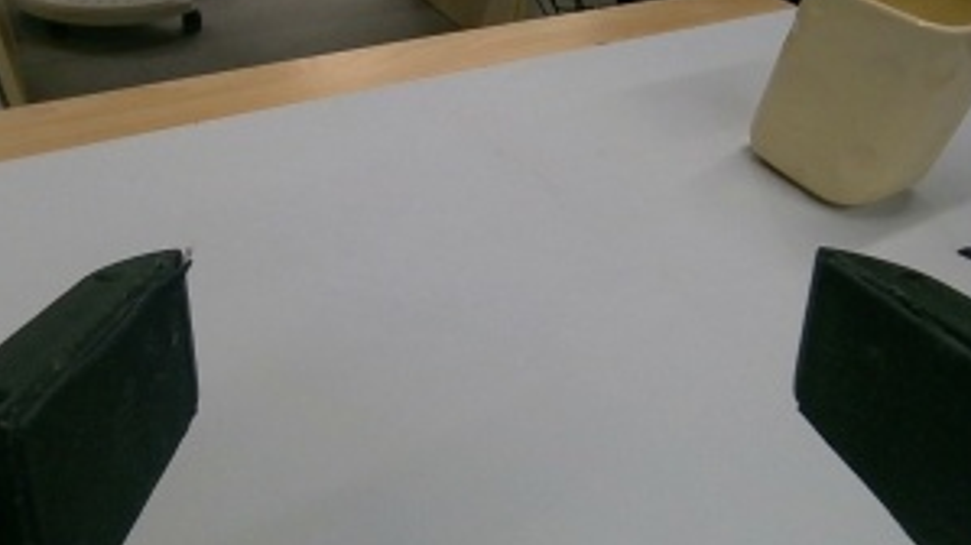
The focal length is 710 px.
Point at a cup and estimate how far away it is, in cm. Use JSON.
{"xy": [901, 34], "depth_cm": 32.9}
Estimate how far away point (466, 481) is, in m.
0.249
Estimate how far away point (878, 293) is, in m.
0.082
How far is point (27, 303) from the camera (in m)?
0.299
